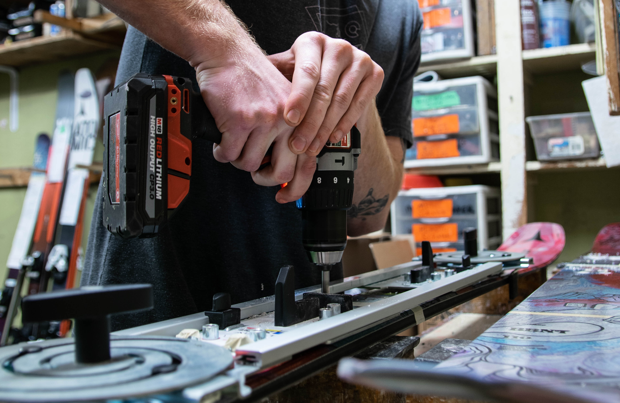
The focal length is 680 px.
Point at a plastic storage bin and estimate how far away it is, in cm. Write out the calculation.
Pixel: (449, 215)
Endpoints: (390, 215), (501, 216)
Apparent span = √((501 - 390)² + (216 - 215)²) = 111 px
Real span ≈ 39.7 cm
Depth = focal length × real span / apparent span = 680 × 39.7 / 111 = 243.2 cm
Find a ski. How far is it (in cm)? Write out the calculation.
Pixel: (51, 194)
Endpoints: (29, 338), (68, 71)
Apparent span = √((68 - 29)² + (338 - 71)²) = 270 px
Real span ≈ 112.6 cm
Depth = focal length × real span / apparent span = 680 × 112.6 / 270 = 283.6 cm
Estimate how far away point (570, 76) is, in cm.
251.8
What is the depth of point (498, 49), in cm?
234.0
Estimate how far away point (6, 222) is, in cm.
315.2
